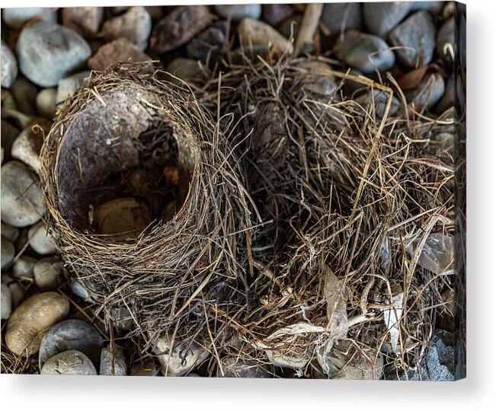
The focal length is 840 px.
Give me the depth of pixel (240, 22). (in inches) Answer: 19.5
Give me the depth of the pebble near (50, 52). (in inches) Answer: 18.9
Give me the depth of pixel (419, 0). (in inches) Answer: 18.3
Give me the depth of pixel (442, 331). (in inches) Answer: 17.0
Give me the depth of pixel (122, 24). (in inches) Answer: 19.4
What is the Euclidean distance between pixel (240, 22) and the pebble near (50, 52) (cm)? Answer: 11.1
